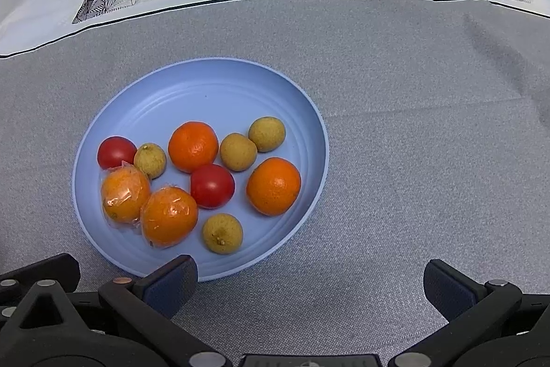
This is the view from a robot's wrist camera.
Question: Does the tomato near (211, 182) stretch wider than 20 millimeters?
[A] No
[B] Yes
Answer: B

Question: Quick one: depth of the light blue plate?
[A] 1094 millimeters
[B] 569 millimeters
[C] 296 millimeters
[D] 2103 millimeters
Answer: C

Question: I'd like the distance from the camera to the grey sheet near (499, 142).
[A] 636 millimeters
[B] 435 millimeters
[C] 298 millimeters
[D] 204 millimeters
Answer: C

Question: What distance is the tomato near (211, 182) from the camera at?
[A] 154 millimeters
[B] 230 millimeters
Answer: B

